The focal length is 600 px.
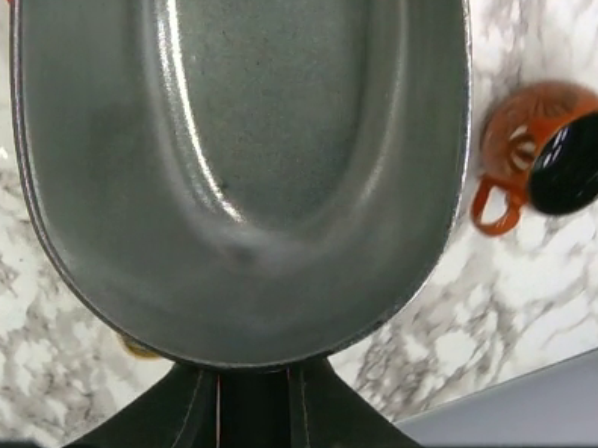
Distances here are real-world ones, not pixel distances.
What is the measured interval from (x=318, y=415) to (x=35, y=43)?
0.266 ft

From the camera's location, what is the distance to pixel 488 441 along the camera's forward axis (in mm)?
578

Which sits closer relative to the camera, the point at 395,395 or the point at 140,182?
the point at 140,182

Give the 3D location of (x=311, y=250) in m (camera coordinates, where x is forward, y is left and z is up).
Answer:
(0.116, -0.002, -0.005)

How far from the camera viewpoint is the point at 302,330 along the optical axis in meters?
0.11

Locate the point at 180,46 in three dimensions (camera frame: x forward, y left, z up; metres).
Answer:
(0.118, 0.023, 0.035)

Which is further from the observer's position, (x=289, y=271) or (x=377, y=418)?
(x=289, y=271)

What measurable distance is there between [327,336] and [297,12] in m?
0.06

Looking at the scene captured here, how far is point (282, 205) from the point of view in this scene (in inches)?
4.84

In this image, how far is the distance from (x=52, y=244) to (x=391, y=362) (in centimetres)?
43.2

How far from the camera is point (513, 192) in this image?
376 millimetres

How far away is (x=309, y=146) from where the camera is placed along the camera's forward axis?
0.393 ft

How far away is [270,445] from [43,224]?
5.6 centimetres

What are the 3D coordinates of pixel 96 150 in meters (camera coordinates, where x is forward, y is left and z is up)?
(0.115, 0.039, 0.014)

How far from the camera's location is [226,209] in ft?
0.41

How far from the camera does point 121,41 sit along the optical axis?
118 millimetres

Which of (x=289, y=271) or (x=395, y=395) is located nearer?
(x=289, y=271)

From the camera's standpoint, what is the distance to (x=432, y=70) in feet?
0.34

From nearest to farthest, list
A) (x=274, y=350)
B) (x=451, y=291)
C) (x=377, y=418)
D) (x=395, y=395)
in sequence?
(x=377, y=418) → (x=274, y=350) → (x=451, y=291) → (x=395, y=395)

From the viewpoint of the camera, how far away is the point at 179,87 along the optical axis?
4.77 inches

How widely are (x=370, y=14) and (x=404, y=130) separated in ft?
0.07

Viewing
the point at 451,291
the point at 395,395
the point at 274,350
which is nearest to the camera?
the point at 274,350

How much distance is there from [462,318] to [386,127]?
419mm
